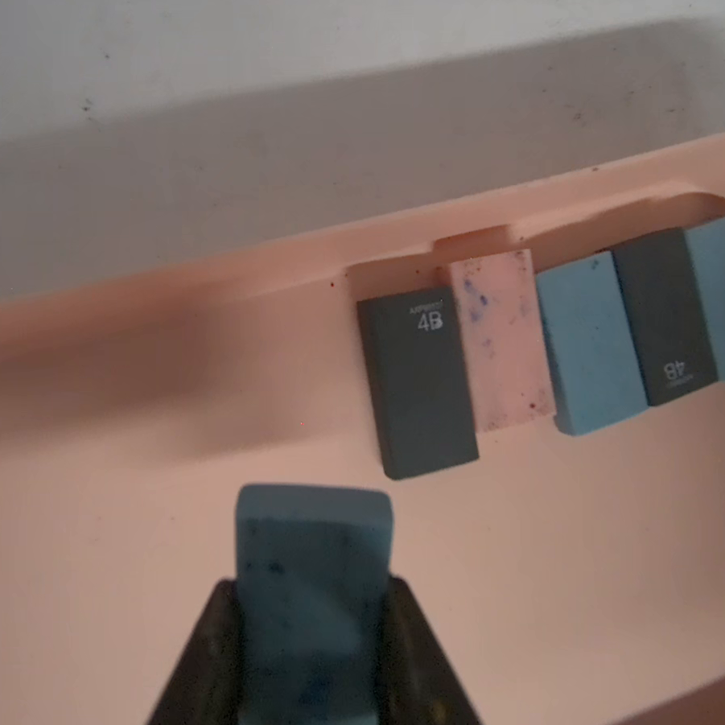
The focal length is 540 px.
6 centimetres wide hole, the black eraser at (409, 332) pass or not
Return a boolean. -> true
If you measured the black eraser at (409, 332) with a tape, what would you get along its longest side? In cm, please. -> Looks like 4.4 centimetres.
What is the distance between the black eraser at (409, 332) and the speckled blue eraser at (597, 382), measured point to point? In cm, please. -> About 5.8 centimetres.
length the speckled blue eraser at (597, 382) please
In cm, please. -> Maybe 4.4 centimetres.
